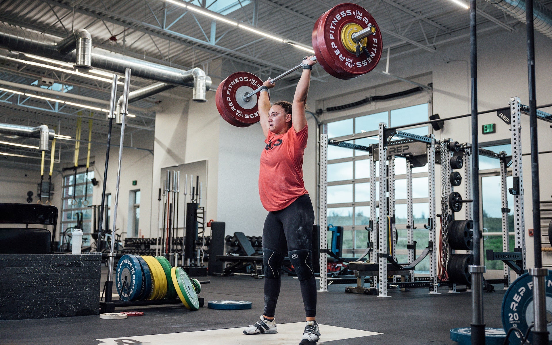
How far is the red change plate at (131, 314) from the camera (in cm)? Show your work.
Edges: (120, 313), (144, 313)
True span ≈ 15.2 cm
Span in pixels = 144 − 120 = 24 px
Focal length ≈ 470 px
Distance = focal length × true span / span in pixels = 470 × 15.2 / 24 = 297.7 cm
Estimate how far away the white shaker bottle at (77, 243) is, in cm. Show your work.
Edges: (77, 229), (77, 254)
True span ≈ 16.2 cm
Span in pixels = 254 − 229 = 25 px
Distance = focal length × true span / span in pixels = 470 × 16.2 / 25 = 304.6 cm
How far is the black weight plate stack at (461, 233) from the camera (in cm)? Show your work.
Edges: (460, 220), (460, 249)
True span ≈ 34.8 cm
Span in pixels = 249 − 220 = 29 px
Distance = focal length × true span / span in pixels = 470 × 34.8 / 29 = 564.0 cm
